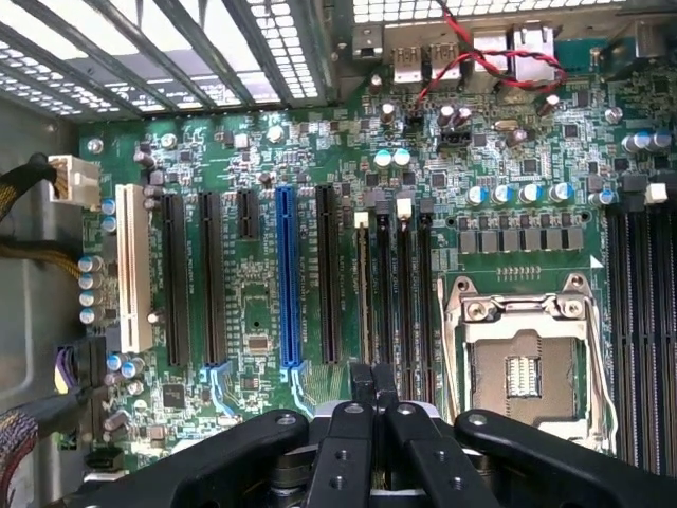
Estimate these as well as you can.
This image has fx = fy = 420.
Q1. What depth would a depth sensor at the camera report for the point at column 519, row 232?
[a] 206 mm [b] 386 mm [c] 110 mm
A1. a

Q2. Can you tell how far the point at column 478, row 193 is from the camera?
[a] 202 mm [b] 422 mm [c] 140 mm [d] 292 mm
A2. a

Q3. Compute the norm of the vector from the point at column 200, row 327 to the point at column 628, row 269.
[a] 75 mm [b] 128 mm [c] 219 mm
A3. c

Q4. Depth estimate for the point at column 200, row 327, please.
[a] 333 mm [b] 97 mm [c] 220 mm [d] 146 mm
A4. c

